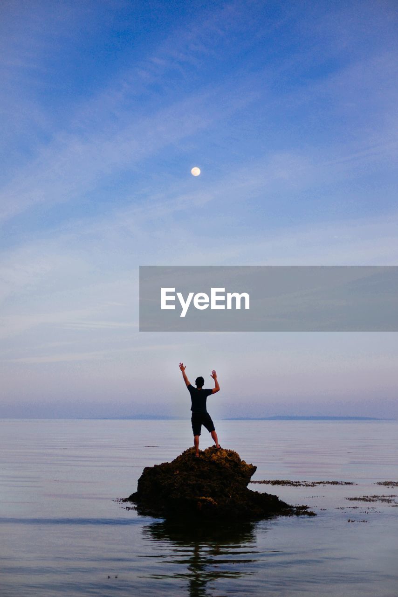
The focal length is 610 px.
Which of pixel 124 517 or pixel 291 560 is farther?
pixel 124 517

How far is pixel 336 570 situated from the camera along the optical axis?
1469cm

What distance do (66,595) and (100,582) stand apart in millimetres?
1182

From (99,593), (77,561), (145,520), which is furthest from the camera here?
(145,520)

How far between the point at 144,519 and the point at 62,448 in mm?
42886

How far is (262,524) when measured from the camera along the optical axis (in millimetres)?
20422

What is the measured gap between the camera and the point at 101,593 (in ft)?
40.5

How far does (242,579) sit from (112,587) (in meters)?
2.87

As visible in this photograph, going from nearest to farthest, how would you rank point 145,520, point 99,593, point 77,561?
point 99,593, point 77,561, point 145,520

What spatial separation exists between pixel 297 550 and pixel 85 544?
598 cm

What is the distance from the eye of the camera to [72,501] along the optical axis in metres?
26.0

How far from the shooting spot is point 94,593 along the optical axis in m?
12.4

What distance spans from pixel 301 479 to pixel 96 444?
41.3 m

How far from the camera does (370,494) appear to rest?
2825cm

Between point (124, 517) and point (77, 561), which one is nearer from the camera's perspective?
point (77, 561)

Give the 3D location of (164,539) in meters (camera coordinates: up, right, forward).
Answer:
(-7.07, -1.02, 17.78)

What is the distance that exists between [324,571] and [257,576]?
1.84m

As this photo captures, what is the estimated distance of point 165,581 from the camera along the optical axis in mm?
13141

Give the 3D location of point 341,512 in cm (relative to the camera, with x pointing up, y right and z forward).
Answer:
(-815, 542, 2303)

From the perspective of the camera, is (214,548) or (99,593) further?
(214,548)

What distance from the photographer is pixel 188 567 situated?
46.8ft

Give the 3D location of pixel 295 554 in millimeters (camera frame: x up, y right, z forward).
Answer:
(-6809, 2576, 16125)

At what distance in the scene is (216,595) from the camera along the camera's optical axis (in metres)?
12.0
